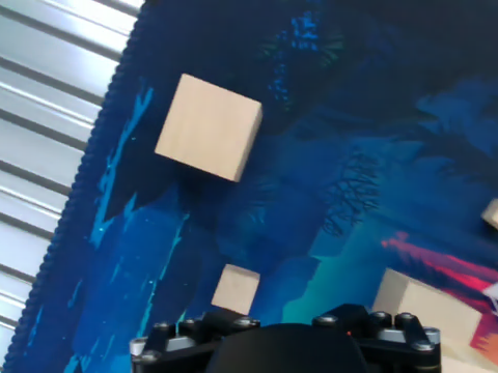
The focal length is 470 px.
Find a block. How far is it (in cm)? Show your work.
Pixel: (215, 117)
Edges: (196, 166), (224, 90)
Span in the image = √((224 − 196)² + (166 − 90)²) = 81 px
Real span ≈ 5.9 cm
Distance = focal length × real span ÷ span in the image = 470 × 5.9 ÷ 81 = 34.2 cm
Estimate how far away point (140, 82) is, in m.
0.394
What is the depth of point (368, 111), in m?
0.404
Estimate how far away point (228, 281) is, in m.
0.369
